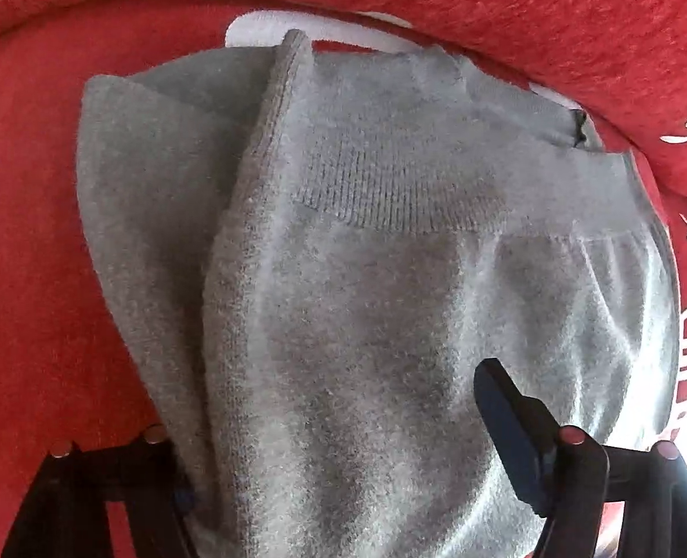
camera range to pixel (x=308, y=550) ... 8.2 centimeters.
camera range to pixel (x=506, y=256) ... 14.6 centimeters.
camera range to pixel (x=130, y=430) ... 10.3 centimeters.
